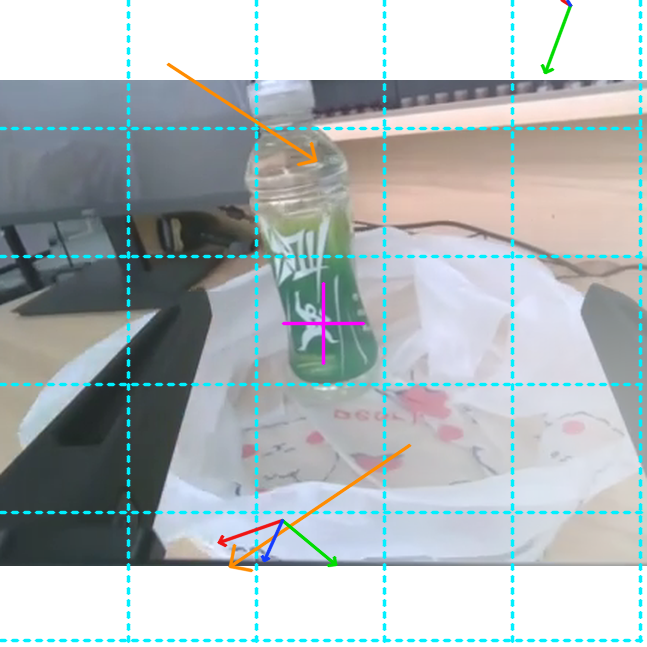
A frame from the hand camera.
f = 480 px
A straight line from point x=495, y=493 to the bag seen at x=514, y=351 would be 0.119 meters long.
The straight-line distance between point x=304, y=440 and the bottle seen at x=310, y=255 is 0.124 meters.
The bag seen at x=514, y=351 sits 0.301 meters from the camera.
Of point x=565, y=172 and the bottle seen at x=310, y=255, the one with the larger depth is point x=565, y=172.
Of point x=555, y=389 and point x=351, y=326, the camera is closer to point x=555, y=389.
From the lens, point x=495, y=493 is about 0.208 meters away.
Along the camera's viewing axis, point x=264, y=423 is 0.353 meters out.
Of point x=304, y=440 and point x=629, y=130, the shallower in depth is point x=304, y=440.
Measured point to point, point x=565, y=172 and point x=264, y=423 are 0.404 meters apart.
